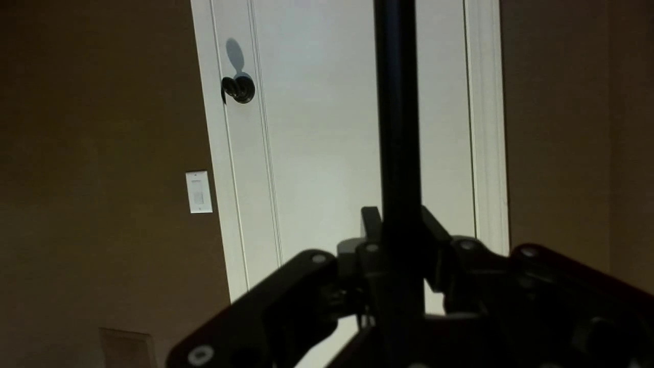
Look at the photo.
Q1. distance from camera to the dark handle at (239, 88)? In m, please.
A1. That's 0.935 metres.

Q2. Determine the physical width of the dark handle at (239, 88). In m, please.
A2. 0.078 metres

